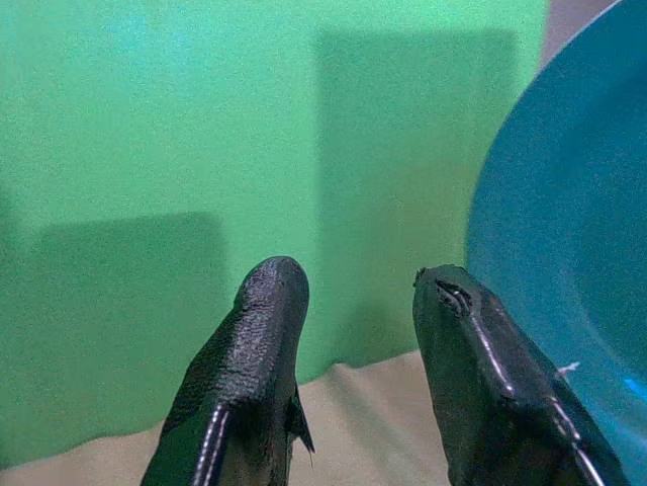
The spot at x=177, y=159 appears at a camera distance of 303 millimeters.
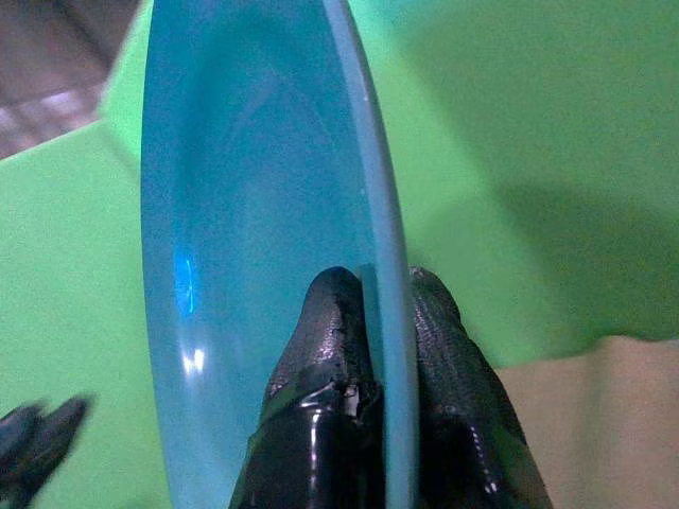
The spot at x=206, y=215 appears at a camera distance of 188 millimeters.
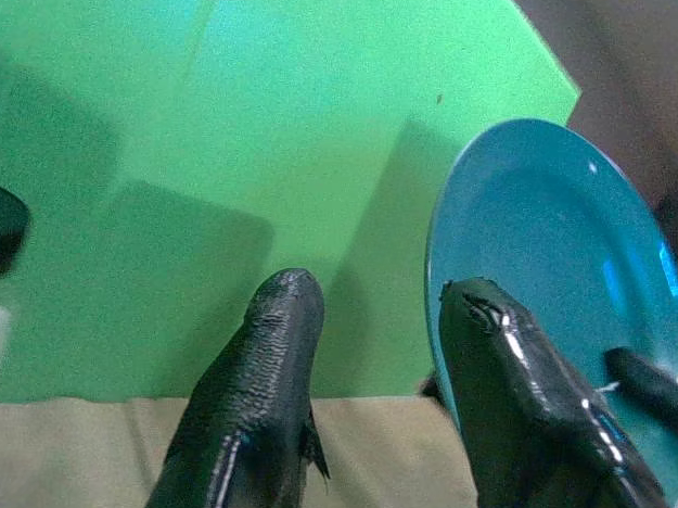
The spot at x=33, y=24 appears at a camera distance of 240 millimeters.
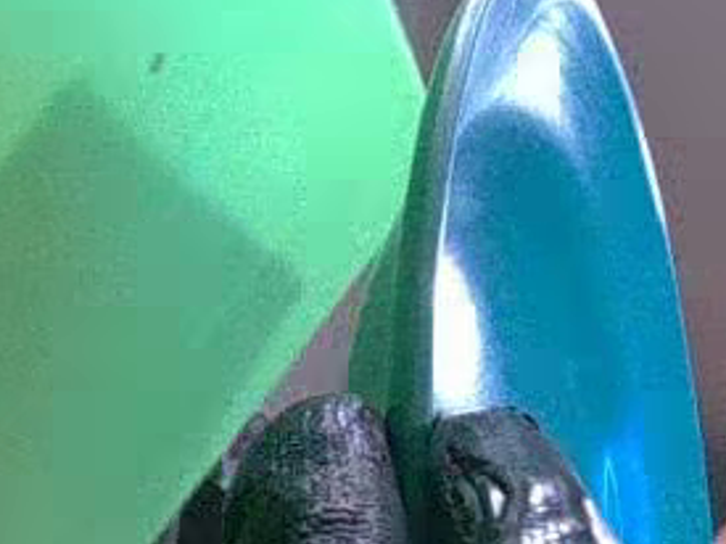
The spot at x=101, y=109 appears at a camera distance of 444 millimeters.
